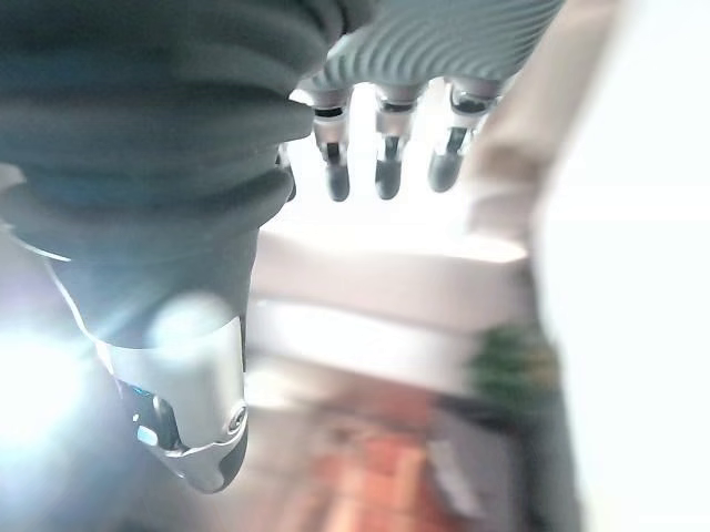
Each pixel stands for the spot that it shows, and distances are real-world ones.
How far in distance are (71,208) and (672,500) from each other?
2.320 feet

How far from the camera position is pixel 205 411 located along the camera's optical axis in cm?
12.3

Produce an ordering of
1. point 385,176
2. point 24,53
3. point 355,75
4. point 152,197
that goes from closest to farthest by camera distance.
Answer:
point 24,53, point 152,197, point 355,75, point 385,176

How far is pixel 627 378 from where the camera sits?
0.621m

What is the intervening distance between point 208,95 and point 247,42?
0.036ft

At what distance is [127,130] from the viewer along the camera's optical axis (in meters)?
0.058

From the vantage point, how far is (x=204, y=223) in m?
0.077

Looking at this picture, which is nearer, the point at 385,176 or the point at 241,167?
the point at 241,167

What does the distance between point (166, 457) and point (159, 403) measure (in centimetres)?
3.5

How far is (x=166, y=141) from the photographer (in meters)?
0.061

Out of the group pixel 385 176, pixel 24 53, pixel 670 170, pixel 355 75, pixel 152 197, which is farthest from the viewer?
pixel 670 170

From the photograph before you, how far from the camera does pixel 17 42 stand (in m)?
0.050

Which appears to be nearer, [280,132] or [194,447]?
[280,132]

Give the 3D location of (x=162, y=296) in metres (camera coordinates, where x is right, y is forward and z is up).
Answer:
(-0.044, 0.088, -0.003)

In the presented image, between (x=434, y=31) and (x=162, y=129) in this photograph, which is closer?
(x=162, y=129)

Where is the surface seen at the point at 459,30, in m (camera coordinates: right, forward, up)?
(0.031, 0.089, 0.064)

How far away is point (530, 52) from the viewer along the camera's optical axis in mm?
102

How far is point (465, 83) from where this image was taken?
0.120m

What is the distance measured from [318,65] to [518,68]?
0.068 metres

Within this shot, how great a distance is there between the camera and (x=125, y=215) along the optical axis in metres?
0.071

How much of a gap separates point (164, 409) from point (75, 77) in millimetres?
101

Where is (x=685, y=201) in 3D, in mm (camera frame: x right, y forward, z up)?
(505, 506, 119)

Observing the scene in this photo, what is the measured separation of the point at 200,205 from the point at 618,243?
85.5 centimetres
